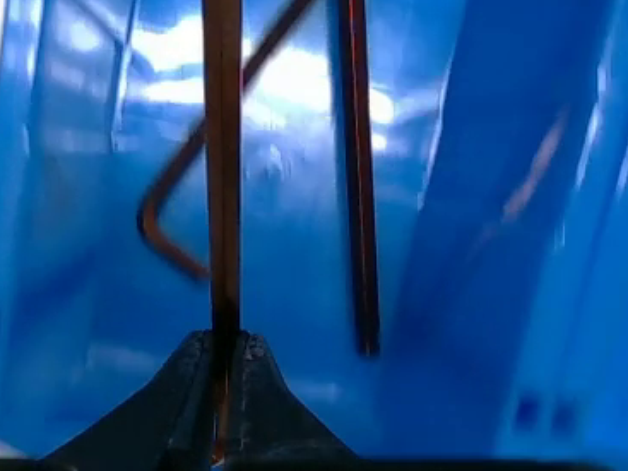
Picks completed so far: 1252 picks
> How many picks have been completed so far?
1252 picks
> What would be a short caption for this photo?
Gripper holding a metal rod
> The point at 24,199 is less than 40 centimetres from camera, true? Return a boolean.
true
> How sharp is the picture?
Somewhat blurry
> How far is the point at 498,206 from where the picture was taken?
about 21 centimetres
> Identify whichever of the point at 469,79 and the point at 93,449 lies farther from the camera.
the point at 469,79
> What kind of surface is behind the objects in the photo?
They are in front of a shiny blue surface that looks like plastic.
